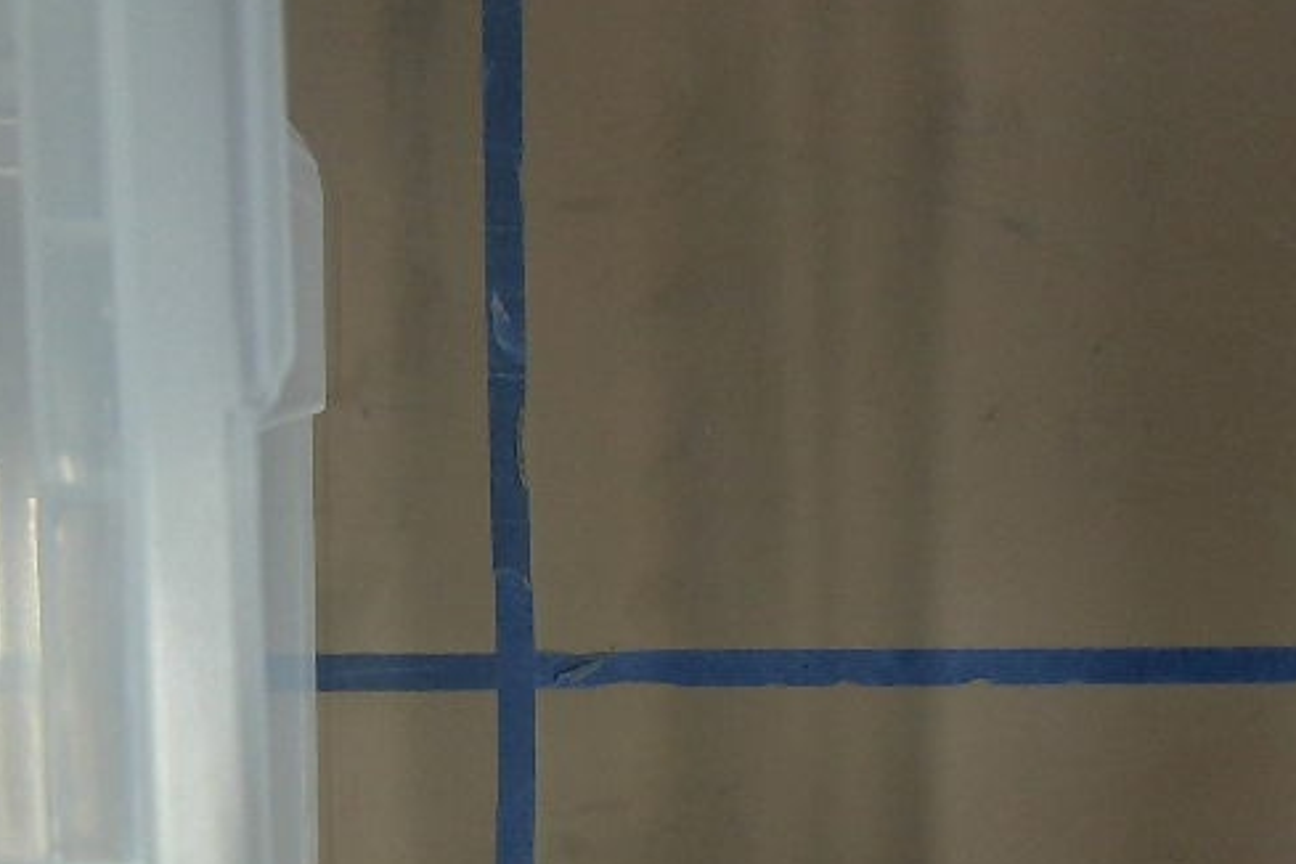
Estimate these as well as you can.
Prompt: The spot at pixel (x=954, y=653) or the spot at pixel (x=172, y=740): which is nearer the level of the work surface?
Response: the spot at pixel (x=954, y=653)

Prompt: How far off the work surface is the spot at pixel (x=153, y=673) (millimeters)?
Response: around 146 millimetres

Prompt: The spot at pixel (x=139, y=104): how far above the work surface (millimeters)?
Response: around 138 millimetres

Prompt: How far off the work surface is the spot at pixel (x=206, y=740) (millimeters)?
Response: around 142 millimetres

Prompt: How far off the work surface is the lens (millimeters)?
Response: around 317 millimetres

